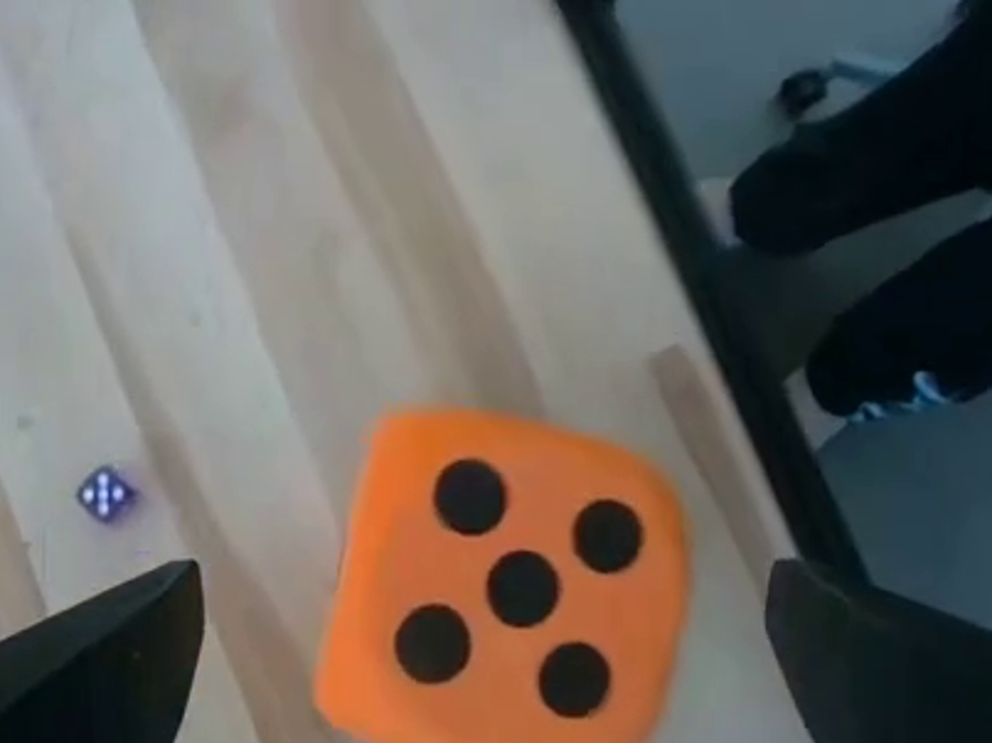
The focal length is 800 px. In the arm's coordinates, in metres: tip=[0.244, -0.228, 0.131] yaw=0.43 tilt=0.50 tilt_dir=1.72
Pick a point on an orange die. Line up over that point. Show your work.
Orange die: pixel (500, 643)
Going straight down, the gripper lands at: (421, 577)
Error right in the picture ≈ 0.017 m
Error up in the picture ≈ -0.015 m
Picture right, in the arm's axes = (cos(yaw), sin(yaw)) = (cos(0.43), sin(0.43)) = (0.909, 0.417)
Picture up, in the arm's axes = (-sin(yaw), cos(yaw)) = (-0.417, 0.909)
Move = error right × picture right + error up × picture up = 0.017 × (0.909, 0.417) + (-0.015) × (-0.417, 0.909) = (0.022, -0.007) m
Goal = tip + move = (0.244, -0.228) + (0.022, -0.007) = (0.266, -0.235) m
Distance to move = √(0.022² + (-0.007)²) = 0.023 m
Lined up before the move (within 0.02 m)? 0.023 ≥ 0.02, so no
